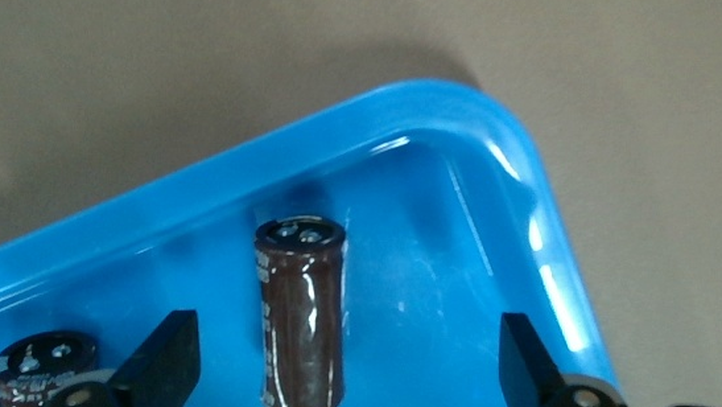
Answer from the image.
Prompt: Would a right-to-left scan of this photo reach the electrolytic capacitor at (38, 365) before the dark brown capacitor at (300, 247)?
Response: no

Prompt: If this picture were projected onto a translucent screen, which side would the electrolytic capacitor at (38, 365) be on for someone watching from behind it: left or right?
Response: right

